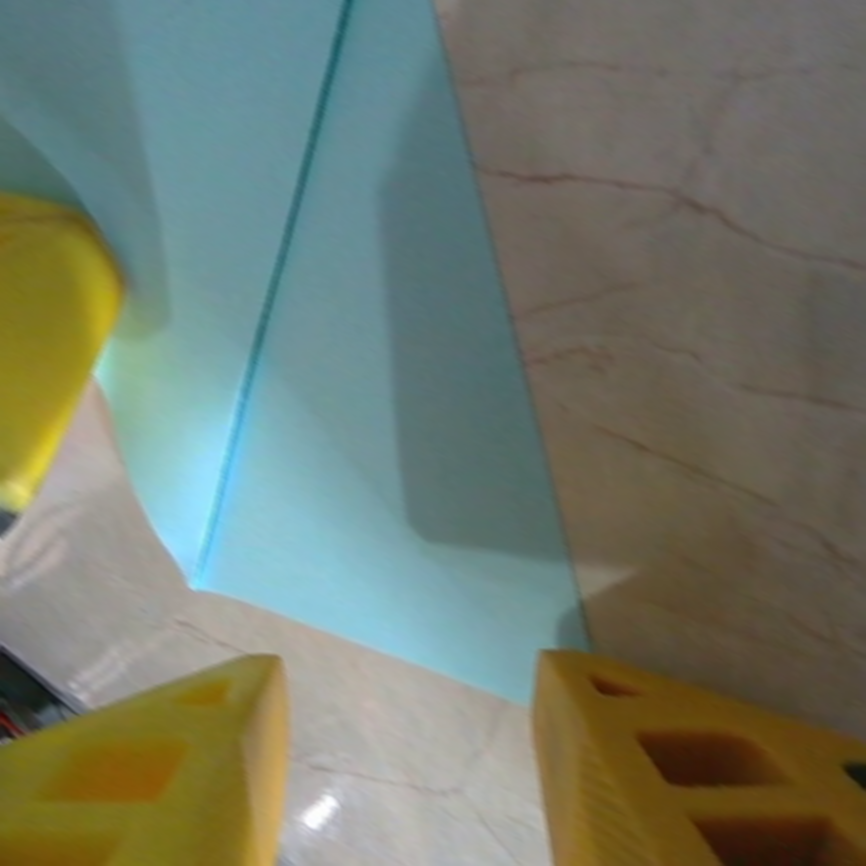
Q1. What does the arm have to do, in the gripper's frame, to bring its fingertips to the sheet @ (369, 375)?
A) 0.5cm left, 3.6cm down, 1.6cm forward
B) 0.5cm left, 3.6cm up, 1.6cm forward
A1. B) 0.5cm left, 3.6cm up, 1.6cm forward

